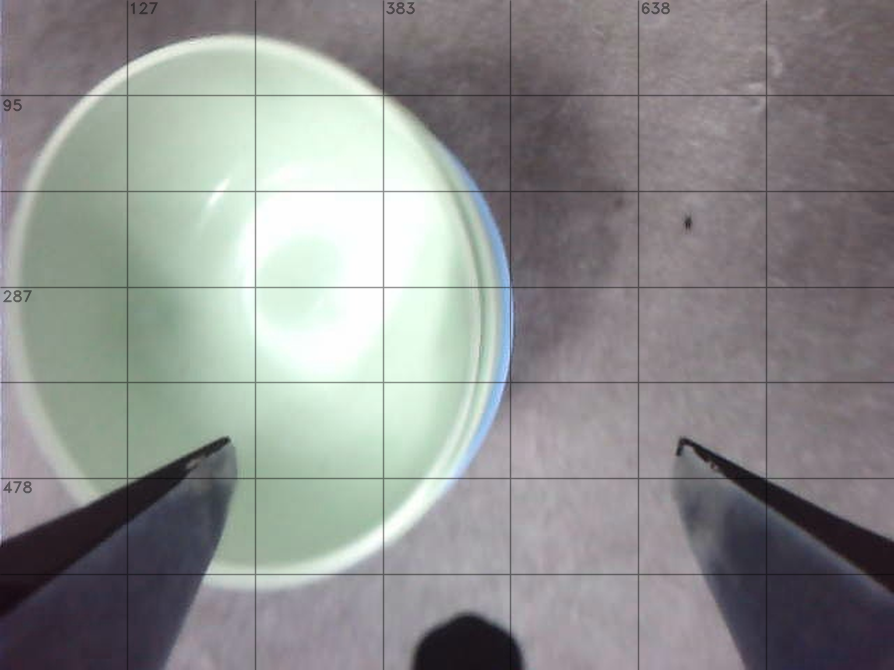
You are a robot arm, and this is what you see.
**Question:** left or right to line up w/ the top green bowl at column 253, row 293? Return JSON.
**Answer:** {"estimate": "left"}

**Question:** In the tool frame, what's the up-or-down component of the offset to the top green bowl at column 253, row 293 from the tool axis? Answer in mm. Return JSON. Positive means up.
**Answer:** {"up_mm": 1}

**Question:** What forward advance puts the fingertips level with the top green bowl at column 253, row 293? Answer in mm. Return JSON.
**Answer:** {"estimate_mm": 109}

